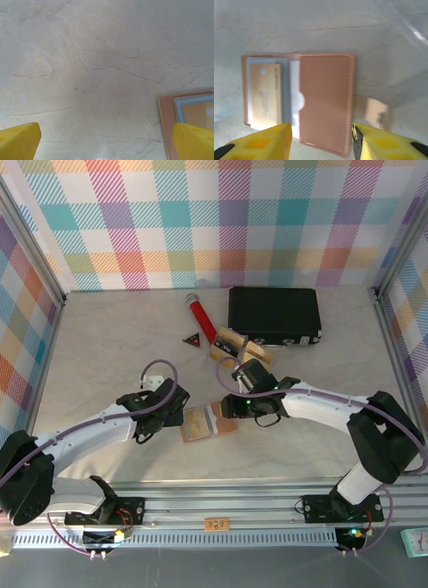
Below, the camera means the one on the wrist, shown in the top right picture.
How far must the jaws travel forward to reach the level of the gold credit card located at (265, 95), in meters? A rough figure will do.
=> 0.07m
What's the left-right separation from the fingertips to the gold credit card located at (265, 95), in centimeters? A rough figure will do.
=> Left: 7cm
